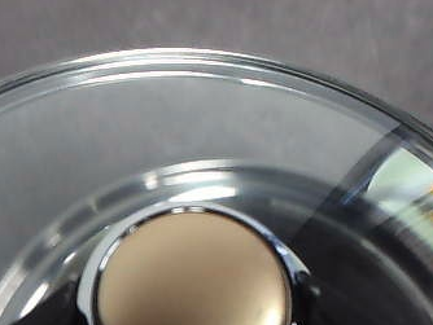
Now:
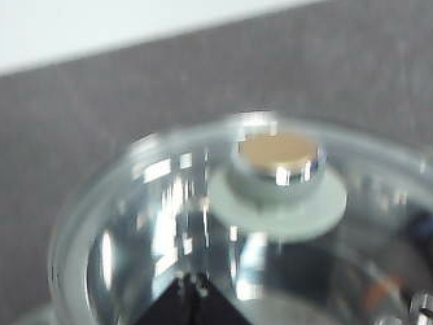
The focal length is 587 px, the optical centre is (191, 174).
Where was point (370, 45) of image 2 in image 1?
out of view
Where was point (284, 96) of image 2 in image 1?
[224, 15]
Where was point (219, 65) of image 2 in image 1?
out of view
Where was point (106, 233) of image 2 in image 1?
out of view
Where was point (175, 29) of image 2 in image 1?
out of view
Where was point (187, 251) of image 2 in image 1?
out of view
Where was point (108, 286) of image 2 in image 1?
out of view
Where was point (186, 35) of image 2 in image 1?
out of view
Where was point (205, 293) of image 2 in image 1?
on the gripper
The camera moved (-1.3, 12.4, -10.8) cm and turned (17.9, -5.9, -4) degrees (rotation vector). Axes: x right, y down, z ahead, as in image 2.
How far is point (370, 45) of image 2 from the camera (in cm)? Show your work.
Match in image 1: out of view, so can't triangulate
Depth by eye ≈ 79.0 cm
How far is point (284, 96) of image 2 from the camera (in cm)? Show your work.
Match in image 1: (224, 15)
Lens distortion: small
With the camera's turn undone = (224, 15) rotated by (-17.9, 5.9, 4) degrees = (288, 206)
Shift in y = 206 - 96 = 110 px
Pixels from centre = 206 - 174 = 32 px
Depth = (focal length * move down - pixels from centre * move ahead) / shift = (587 * 12.4 - 32 * (-10.8)) / 110 = (7278.8 - (-345.6)) / 110 = 7624.4 / 110 = 69.3 cm
